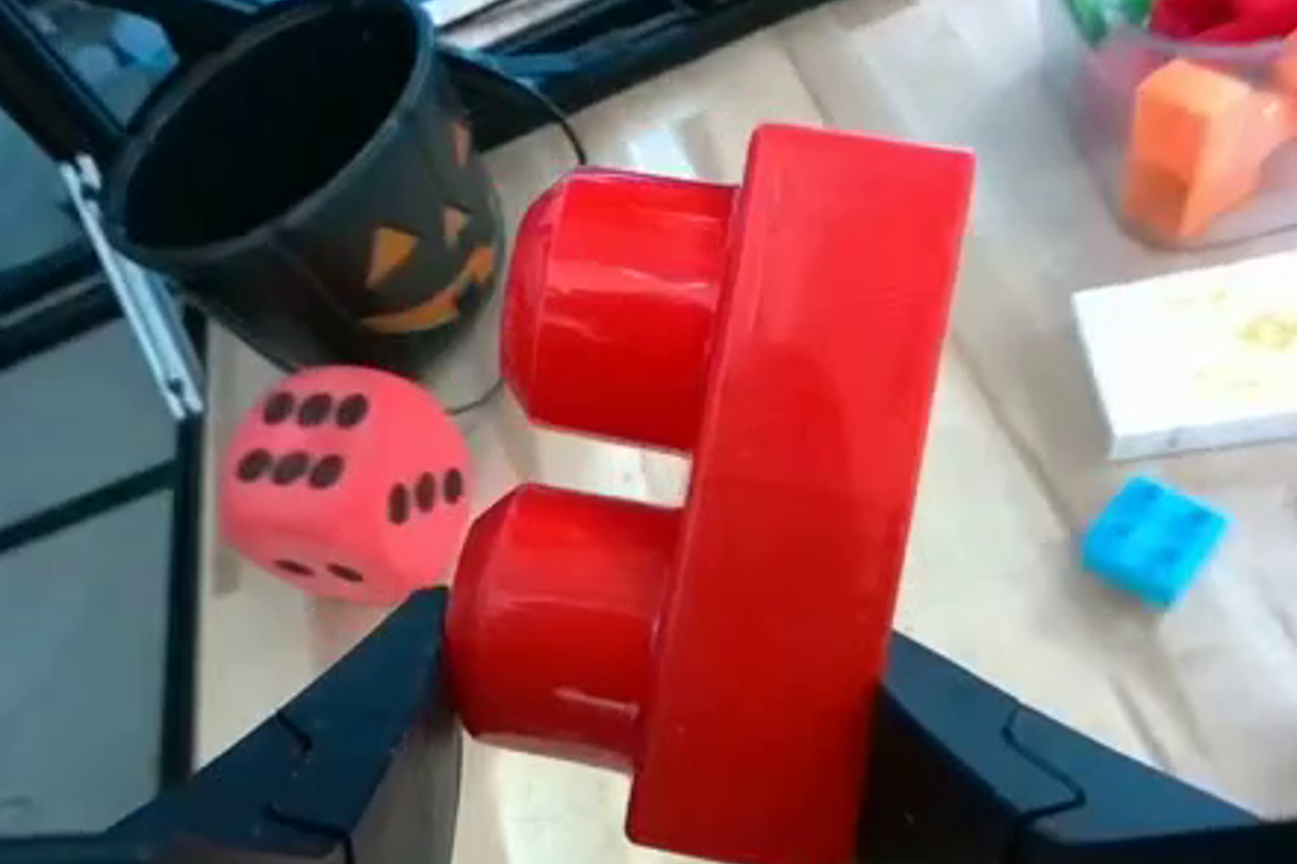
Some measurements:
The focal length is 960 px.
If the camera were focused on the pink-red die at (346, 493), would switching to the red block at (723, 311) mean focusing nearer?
yes
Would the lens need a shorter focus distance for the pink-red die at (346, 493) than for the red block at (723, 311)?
no
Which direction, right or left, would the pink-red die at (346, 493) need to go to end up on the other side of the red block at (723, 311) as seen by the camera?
right
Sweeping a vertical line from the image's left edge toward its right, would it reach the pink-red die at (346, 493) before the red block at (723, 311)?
yes
